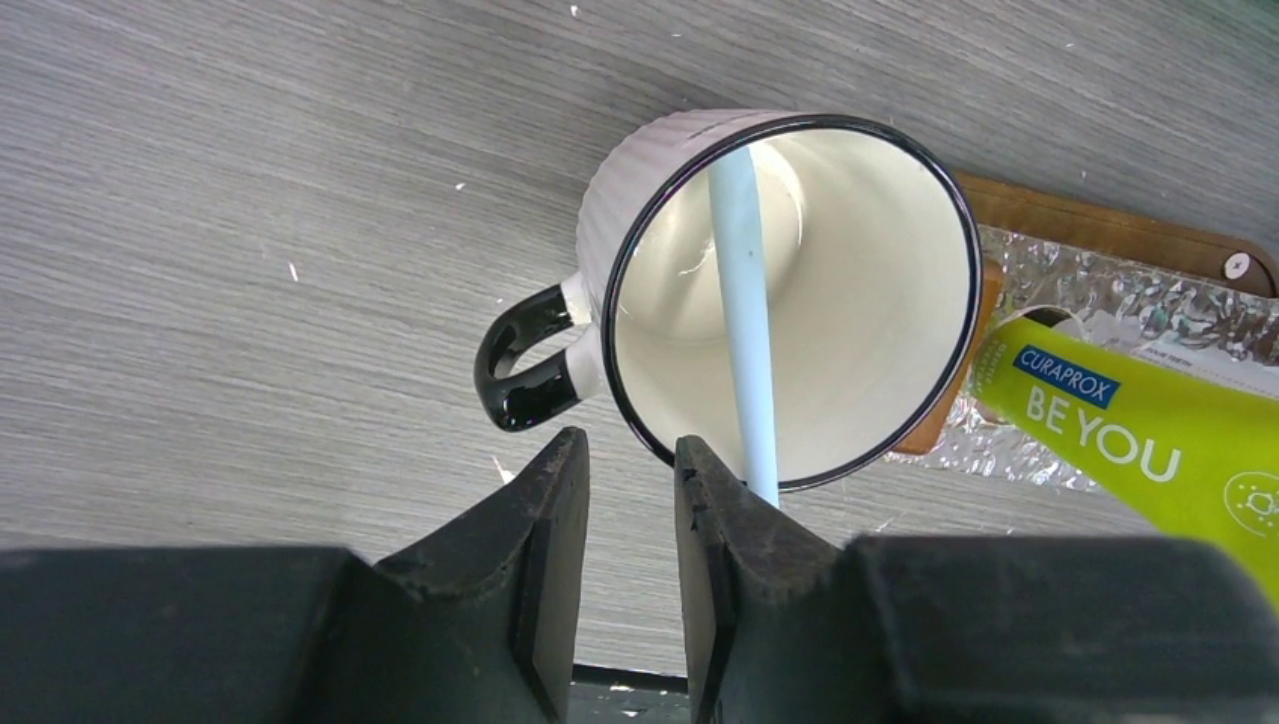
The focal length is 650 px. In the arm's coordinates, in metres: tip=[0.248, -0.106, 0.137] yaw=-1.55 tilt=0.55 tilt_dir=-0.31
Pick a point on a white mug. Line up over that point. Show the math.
White mug: at (872, 252)
Going straight down, the gripper lands at: (571, 306)
Error right in the picture ≈ 0.075 m
Error up in the picture ≈ 0.035 m
Picture right, in the arm's axes = (cos(yaw), sin(yaw)) = (cos(-1.55), sin(-1.55)) = (0.021, -1.000)
Picture up, in the arm's axes = (-sin(yaw), cos(yaw)) = (1.000, 0.021)
Move = error right × picture right + error up × picture up = 0.075 × (0.021, -1.000) + 0.035 × (1.000, 0.021) = (0.037, -0.074) m
New position = tip + move = (0.248, -0.106) + (0.037, -0.074) = (0.285, -0.180) m
Length of the move = √(0.037² + (-0.074)²) = 0.083 m
Lined up before the move (within 0.02 m)? 0.083 ≥ 0.02, so no
